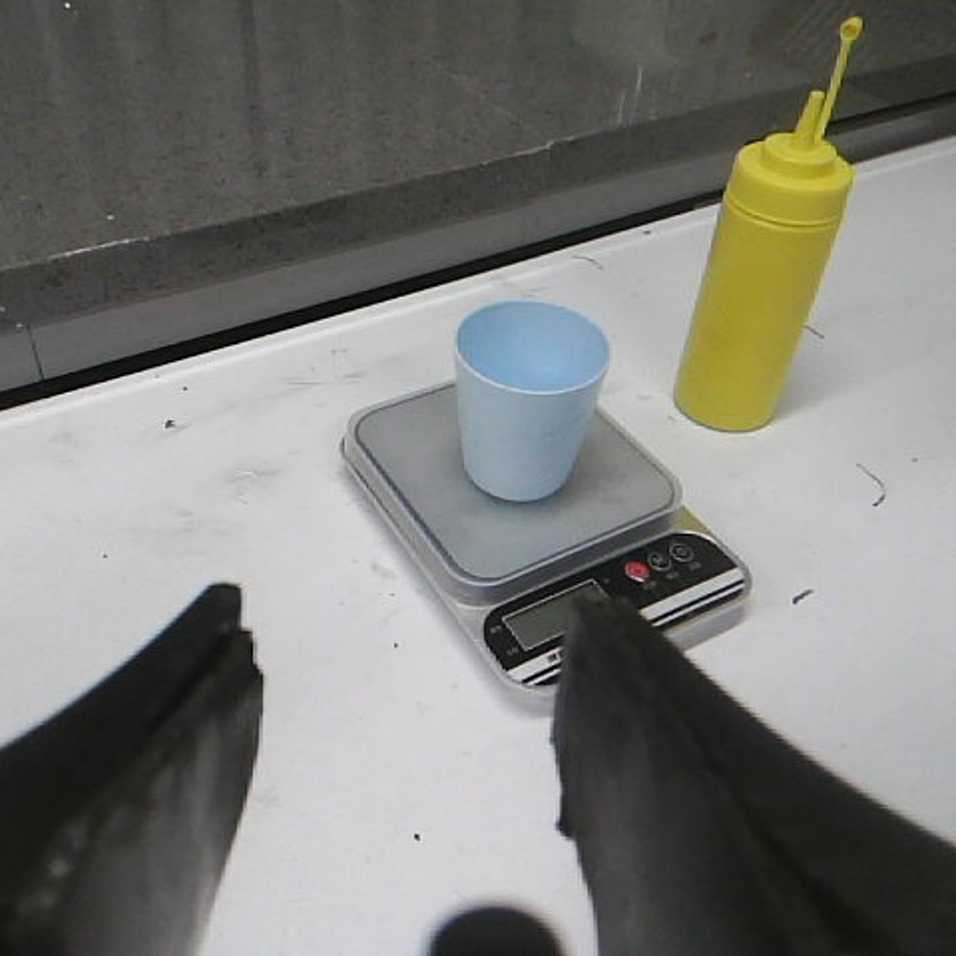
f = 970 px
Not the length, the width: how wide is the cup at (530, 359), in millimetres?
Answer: 65 mm
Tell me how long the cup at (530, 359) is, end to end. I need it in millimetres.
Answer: 101 mm
